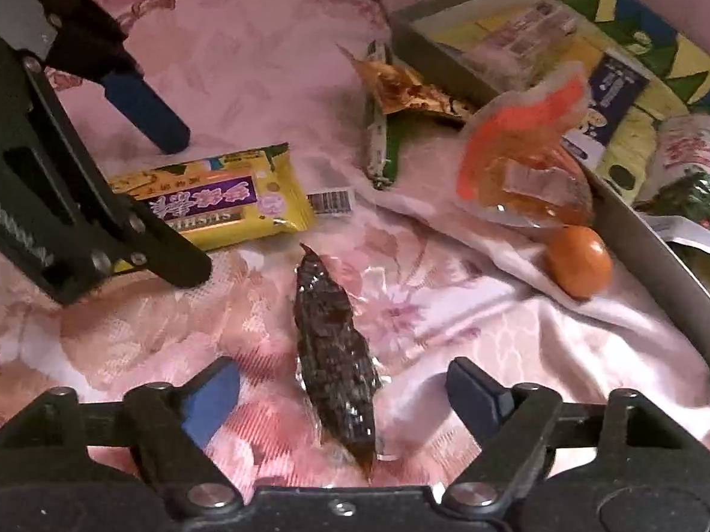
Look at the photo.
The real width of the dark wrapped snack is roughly 2.5 centimetres.
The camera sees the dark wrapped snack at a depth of 14.4 centimetres.
